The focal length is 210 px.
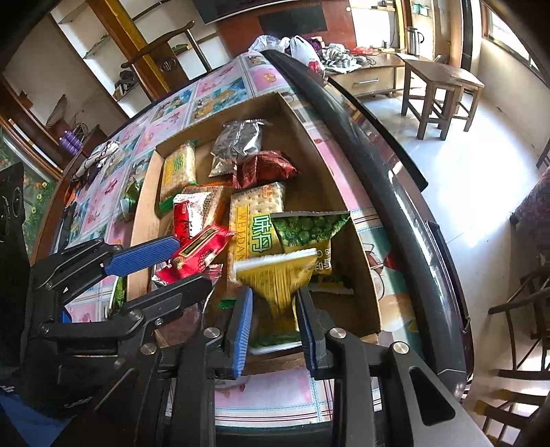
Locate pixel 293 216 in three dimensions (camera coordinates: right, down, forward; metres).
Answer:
(0.015, -0.014, 0.143)

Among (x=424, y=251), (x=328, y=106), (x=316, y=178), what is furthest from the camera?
(x=328, y=106)

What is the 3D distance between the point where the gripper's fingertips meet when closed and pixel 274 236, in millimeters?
49

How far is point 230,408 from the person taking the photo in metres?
0.133

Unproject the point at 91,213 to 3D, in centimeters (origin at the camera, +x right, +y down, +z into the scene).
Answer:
(-40.7, -5.5, 34.9)

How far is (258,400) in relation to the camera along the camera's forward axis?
132 millimetres

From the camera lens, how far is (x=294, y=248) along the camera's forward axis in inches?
5.56

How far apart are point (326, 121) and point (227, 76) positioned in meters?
0.360

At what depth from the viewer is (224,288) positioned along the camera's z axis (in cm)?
17.3

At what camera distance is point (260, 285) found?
0.124 m

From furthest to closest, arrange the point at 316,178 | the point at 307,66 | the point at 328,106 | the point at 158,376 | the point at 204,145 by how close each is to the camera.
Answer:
the point at 307,66 > the point at 204,145 > the point at 328,106 > the point at 316,178 > the point at 158,376

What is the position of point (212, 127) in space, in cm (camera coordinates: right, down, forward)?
(-8.4, -15.8, 26.8)

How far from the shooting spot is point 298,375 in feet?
0.440

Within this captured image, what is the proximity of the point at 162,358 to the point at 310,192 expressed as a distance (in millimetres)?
174

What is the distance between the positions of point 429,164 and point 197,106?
126.5cm

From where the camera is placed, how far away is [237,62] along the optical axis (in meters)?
0.431

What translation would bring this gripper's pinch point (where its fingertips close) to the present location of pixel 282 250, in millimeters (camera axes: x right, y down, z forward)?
(7, -27, 18)

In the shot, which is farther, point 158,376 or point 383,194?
point 383,194

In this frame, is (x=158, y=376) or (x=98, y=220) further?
(x=98, y=220)

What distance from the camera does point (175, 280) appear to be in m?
0.139

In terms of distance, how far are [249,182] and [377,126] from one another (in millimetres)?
251

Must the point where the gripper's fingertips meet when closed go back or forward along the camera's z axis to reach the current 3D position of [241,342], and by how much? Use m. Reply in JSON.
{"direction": "back", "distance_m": 0.050}

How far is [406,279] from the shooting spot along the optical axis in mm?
138

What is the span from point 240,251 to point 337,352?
0.111m

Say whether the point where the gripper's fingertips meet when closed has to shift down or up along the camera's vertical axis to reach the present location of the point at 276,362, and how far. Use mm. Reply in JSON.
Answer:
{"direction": "down", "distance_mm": 38}

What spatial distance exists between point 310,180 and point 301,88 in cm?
21.5

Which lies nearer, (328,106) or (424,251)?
(424,251)
